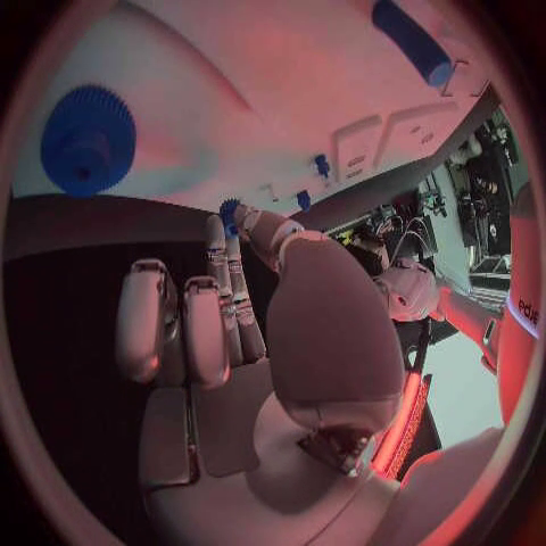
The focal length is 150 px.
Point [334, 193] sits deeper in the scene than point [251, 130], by 179 mm.
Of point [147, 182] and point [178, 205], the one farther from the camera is point [178, 205].
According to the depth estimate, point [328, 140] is 127 mm from the camera.
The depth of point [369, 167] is 188 mm.
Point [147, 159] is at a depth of 77 mm.
